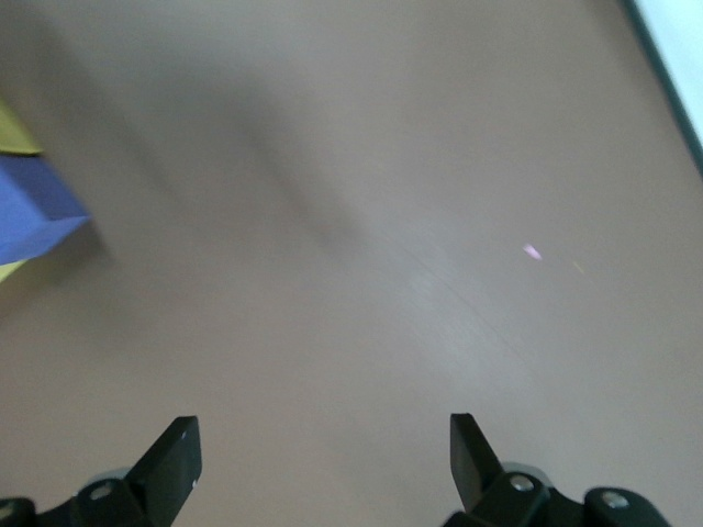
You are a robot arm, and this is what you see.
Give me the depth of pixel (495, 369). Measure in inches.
15.9 in, roughly.
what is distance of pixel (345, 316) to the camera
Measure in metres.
Approximately 0.389 m.
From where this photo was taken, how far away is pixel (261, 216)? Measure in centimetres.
Pixel (261, 216) sits about 37.0 cm away.
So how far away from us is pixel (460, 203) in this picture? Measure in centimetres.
Roughly 37.4 cm from the viewpoint.
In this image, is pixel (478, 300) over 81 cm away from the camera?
nope
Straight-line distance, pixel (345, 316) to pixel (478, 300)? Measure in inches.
4.8 in or so.
